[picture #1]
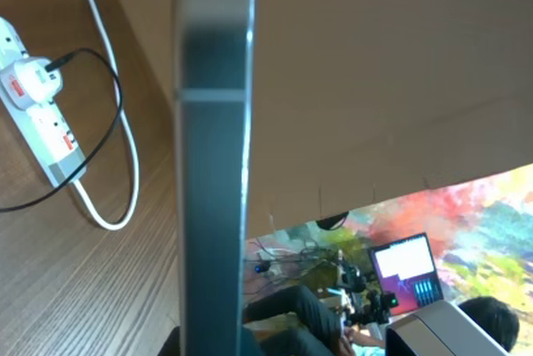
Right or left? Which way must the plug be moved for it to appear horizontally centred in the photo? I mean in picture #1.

right

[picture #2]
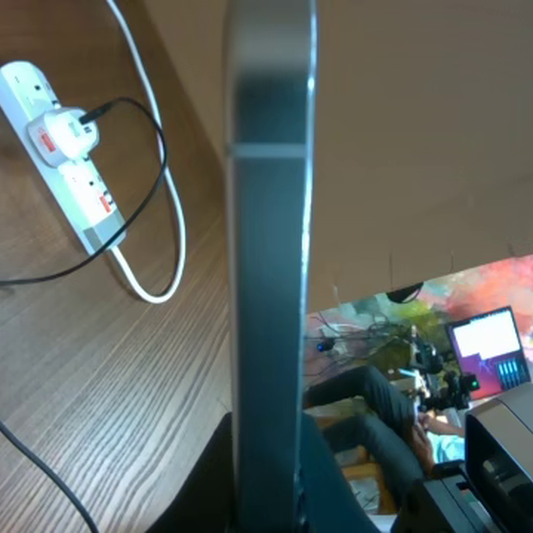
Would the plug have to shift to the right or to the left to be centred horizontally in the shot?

right

